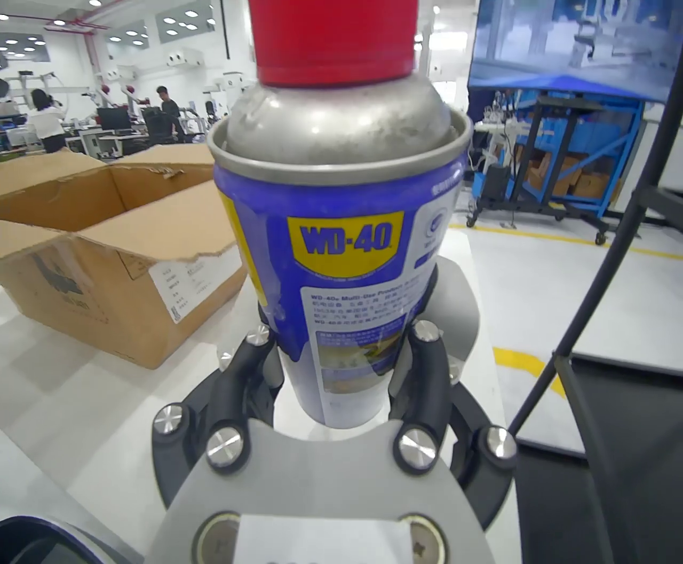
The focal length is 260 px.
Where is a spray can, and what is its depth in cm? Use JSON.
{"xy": [342, 225], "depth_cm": 5.2}
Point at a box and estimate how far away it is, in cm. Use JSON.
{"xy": [106, 239], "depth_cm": 17.5}
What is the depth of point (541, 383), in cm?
56.2
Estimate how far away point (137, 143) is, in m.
3.73
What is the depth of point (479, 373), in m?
0.26
